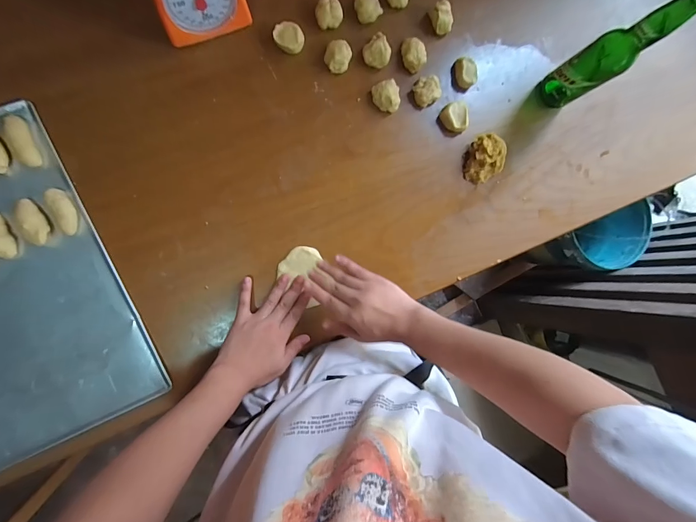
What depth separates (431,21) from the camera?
55.0 centimetres

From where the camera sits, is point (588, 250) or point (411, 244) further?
point (588, 250)

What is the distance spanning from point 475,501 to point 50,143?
2.114ft

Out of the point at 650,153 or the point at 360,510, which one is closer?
the point at 360,510

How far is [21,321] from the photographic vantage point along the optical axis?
1.524ft

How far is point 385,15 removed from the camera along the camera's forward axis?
0.540 m

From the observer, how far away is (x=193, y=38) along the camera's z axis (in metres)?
0.489

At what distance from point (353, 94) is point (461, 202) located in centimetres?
25.1

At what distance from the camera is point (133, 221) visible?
482mm

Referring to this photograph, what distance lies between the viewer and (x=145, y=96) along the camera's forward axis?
48.9 centimetres

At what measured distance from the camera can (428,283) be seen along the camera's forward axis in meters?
0.570

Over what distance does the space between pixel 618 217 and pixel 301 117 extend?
114.2cm

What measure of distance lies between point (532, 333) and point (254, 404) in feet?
3.838

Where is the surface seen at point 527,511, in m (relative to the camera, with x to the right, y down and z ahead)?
(0.119, 0.165, 0.221)

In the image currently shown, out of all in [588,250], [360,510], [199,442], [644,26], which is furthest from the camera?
[588,250]

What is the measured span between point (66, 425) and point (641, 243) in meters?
1.445

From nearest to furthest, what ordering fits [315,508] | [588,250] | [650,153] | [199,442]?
1. [315,508]
2. [199,442]
3. [650,153]
4. [588,250]

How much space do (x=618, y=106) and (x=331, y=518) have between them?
77.7 centimetres

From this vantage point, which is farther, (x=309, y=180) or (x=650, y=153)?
(x=650, y=153)

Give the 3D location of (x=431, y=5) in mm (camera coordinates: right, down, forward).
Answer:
(138, -423, 551)

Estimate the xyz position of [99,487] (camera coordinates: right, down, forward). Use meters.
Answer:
(-0.202, 0.184, 0.271)

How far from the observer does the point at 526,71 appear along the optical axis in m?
0.587

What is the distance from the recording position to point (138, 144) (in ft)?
1.598
